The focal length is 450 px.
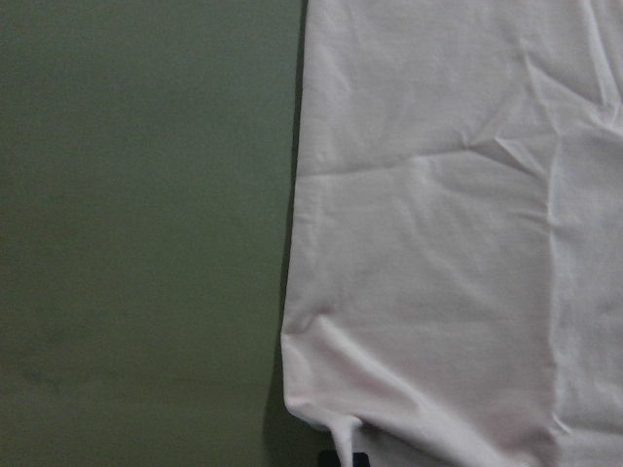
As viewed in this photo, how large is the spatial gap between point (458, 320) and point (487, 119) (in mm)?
86

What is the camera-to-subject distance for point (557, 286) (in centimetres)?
19.0

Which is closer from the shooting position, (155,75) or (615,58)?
(155,75)

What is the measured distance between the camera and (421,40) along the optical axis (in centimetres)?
19.3

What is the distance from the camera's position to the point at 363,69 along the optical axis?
0.618 ft

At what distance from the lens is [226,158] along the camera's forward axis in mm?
177

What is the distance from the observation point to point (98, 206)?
169 mm

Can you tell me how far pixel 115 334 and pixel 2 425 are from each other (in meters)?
0.049

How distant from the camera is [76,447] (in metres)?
0.160

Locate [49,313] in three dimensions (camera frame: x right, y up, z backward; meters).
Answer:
(-0.095, -0.028, -0.163)

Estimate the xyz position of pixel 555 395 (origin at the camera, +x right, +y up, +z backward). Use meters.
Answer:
(0.099, -0.065, -0.183)

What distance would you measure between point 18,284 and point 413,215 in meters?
0.151

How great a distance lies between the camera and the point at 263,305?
0.570 feet

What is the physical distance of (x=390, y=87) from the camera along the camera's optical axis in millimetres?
189

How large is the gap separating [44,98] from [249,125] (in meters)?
0.077

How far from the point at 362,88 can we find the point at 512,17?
77 mm

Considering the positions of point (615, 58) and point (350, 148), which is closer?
point (350, 148)

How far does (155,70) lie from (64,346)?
10.9 cm

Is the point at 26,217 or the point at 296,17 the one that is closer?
the point at 26,217

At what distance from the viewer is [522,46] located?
0.199 m

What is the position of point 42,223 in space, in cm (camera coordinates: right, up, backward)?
(-9.9, 0.5, -16.6)
